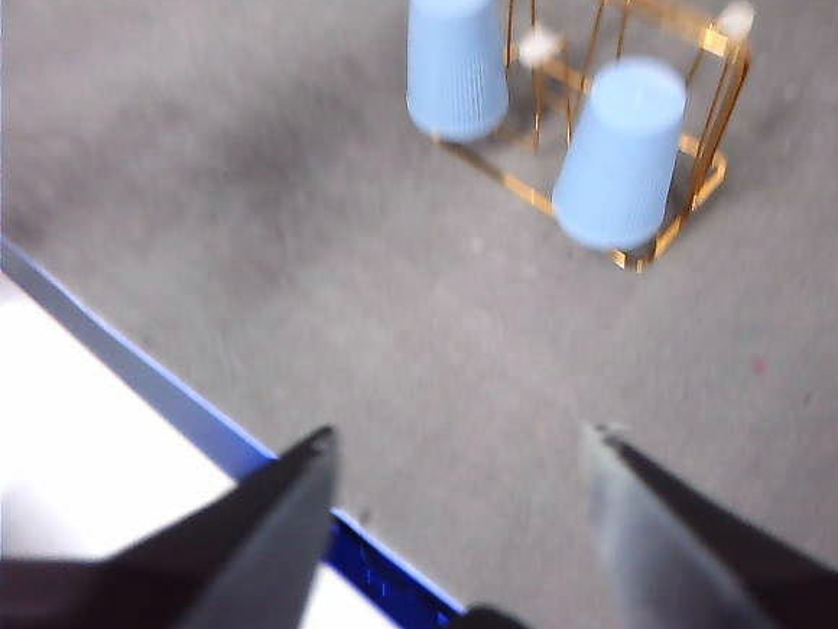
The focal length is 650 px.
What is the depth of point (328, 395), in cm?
47.0
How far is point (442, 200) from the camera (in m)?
0.54
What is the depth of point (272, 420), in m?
0.46
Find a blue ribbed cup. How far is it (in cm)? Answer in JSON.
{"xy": [457, 83], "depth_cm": 46.4}
